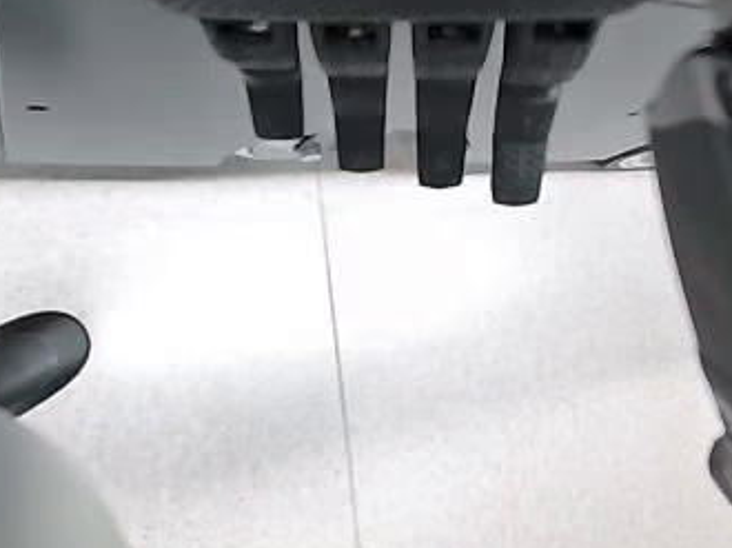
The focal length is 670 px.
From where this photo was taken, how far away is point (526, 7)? Looks like 7.1 cm.
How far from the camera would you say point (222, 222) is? 61.9 cm.
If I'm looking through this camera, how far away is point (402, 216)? 68.9 cm from the camera.
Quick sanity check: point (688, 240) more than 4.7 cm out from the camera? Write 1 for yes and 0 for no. 1
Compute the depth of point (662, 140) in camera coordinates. Approximately 7.9 cm.
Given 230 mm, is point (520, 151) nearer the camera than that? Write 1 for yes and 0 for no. 1
